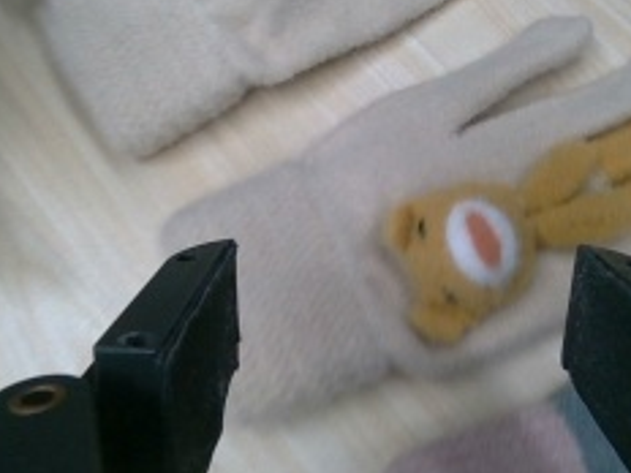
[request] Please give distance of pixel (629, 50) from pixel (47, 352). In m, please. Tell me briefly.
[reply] The Euclidean distance from pixel (629, 50) to pixel (47, 352) measures 0.228 m.
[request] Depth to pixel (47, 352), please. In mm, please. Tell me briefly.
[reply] The camera is separated from pixel (47, 352) by 199 mm.
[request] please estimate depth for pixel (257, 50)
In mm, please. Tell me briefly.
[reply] The depth of pixel (257, 50) is 214 mm.
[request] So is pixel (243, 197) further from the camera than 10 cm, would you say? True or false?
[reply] True
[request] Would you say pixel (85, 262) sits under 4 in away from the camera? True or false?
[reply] False
